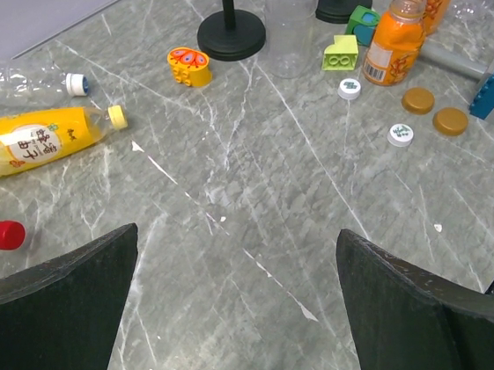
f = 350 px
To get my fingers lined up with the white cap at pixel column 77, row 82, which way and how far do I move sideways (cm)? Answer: left: 24.5 centimetres
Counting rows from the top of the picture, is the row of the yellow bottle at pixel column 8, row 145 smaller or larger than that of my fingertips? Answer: smaller
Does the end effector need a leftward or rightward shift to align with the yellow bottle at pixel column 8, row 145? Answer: left
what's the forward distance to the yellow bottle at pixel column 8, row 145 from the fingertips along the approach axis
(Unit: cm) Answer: 21.5 centimetres
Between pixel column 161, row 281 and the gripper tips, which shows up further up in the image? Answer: the gripper tips
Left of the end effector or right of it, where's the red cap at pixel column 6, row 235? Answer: left
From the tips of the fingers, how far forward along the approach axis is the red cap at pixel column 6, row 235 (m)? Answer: 0.110 metres
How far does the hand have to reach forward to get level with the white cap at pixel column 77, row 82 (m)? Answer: 0.346 metres
